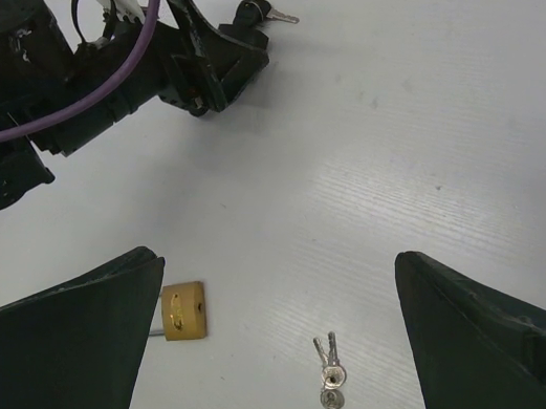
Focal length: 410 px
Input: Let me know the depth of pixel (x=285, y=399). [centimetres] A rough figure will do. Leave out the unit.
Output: 37
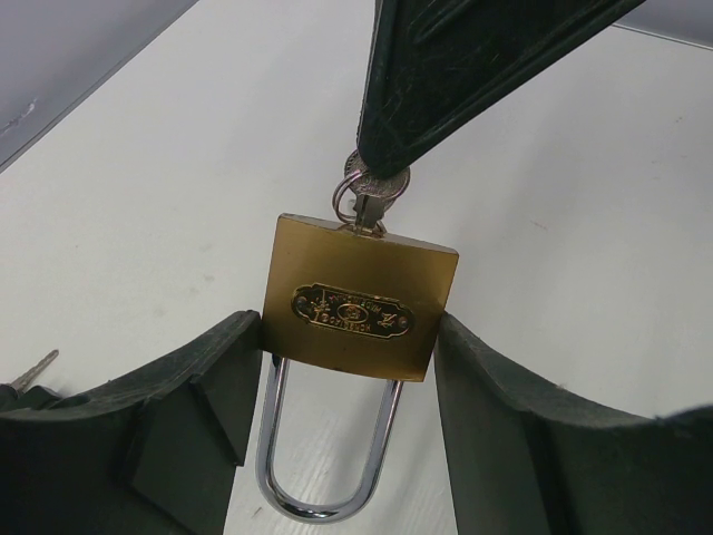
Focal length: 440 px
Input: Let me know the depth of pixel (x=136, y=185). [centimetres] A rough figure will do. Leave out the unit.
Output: 41
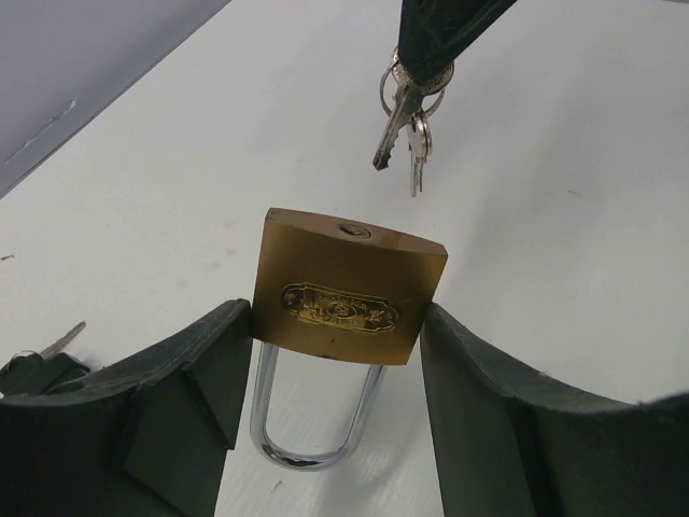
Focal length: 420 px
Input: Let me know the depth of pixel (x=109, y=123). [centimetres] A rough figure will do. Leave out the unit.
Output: 46
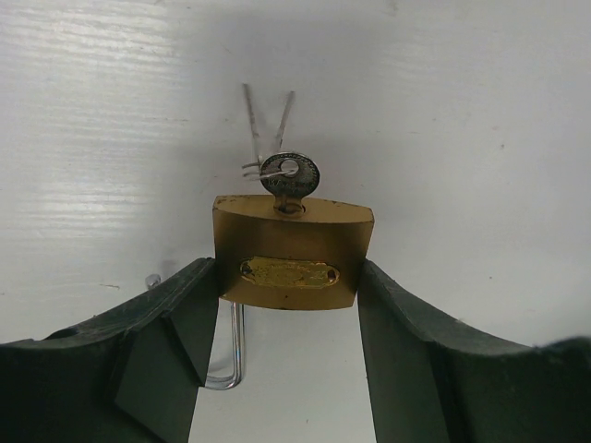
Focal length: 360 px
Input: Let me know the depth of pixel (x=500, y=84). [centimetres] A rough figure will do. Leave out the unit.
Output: 17
